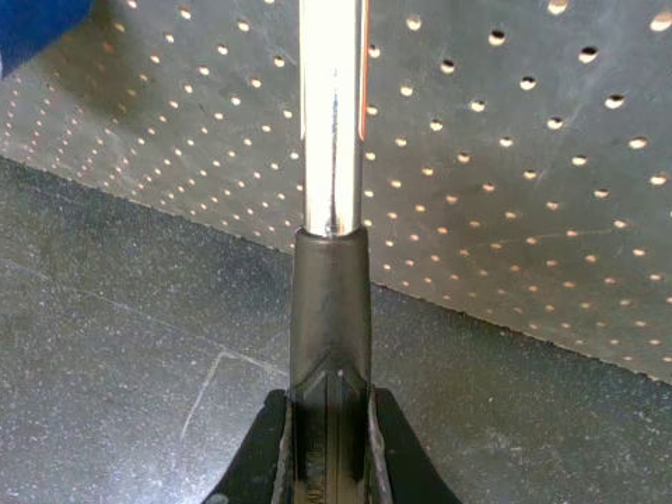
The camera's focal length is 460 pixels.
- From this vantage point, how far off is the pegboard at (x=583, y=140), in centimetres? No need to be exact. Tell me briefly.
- Along the camera's viewing axis, the pegboard at (x=583, y=140) is 15 cm out.
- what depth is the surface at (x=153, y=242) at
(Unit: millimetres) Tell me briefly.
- Seen from the camera, the surface at (x=153, y=242) lies at a depth of 333 mm.
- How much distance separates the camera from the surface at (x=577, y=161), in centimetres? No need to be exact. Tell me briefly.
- From where the picture was taken, the surface at (x=577, y=161) is about 16 cm away.
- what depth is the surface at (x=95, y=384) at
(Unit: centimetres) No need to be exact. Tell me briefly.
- From the viewpoint of this photo, the surface at (x=95, y=384) is 29 cm away.
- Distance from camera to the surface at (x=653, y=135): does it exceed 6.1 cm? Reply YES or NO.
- YES
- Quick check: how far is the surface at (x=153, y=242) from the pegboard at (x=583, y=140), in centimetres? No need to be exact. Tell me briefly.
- The surface at (x=153, y=242) and the pegboard at (x=583, y=140) are 28 cm apart.
